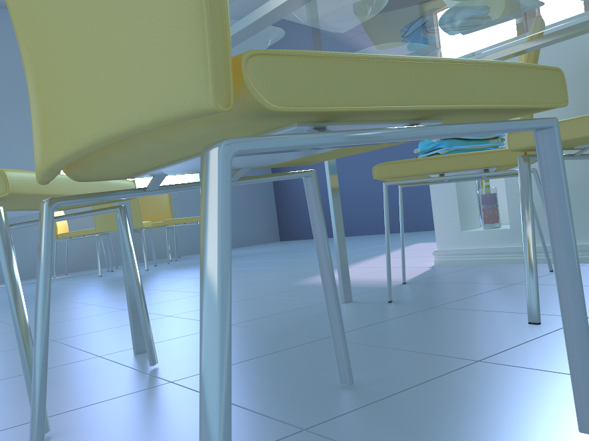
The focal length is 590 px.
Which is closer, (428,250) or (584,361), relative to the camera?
(584,361)

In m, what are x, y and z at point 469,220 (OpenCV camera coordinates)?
(0.69, 0.00, 2.35)

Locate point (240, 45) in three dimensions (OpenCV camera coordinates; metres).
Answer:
(-0.10, -0.31, 1.05)

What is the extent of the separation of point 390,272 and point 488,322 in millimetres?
421

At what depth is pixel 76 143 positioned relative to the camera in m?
0.46

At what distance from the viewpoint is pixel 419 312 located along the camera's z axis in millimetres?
1413

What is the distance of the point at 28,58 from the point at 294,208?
6.27 metres

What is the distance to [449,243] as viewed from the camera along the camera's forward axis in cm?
236

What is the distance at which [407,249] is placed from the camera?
11.3ft

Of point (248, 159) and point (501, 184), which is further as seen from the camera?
point (501, 184)

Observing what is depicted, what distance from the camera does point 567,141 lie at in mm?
1067

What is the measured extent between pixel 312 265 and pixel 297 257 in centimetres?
77

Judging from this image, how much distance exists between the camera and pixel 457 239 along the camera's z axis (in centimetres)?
233

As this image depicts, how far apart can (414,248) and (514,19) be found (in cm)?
240

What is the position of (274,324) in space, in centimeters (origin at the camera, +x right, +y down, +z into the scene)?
(-5, 26, 149)

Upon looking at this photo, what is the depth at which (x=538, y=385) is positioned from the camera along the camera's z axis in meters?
0.79

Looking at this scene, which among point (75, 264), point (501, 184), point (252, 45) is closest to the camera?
point (252, 45)

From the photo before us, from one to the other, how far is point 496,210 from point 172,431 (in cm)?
174

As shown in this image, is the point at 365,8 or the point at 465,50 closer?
the point at 365,8

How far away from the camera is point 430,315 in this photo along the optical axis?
4.45 ft

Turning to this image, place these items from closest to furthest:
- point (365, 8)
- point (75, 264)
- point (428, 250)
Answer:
point (365, 8) → point (428, 250) → point (75, 264)

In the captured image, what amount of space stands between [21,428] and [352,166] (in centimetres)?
528

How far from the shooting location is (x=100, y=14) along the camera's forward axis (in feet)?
1.37
